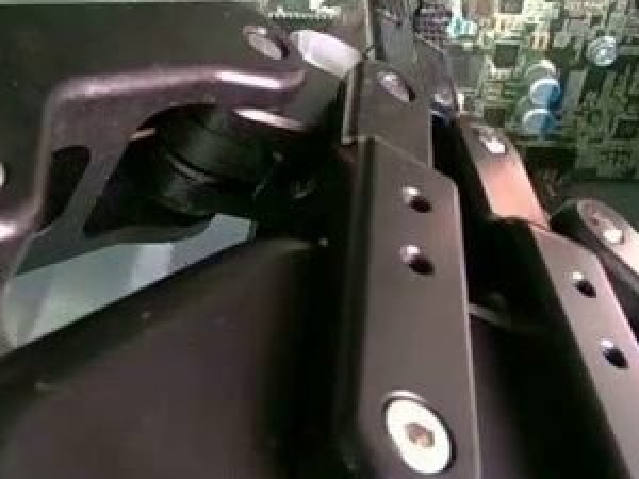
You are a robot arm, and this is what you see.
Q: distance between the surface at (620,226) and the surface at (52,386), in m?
0.096 meters
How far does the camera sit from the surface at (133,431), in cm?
6.6 centimeters
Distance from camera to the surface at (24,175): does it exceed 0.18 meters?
no
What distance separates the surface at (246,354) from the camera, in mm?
79 millimeters
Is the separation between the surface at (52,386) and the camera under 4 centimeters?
no
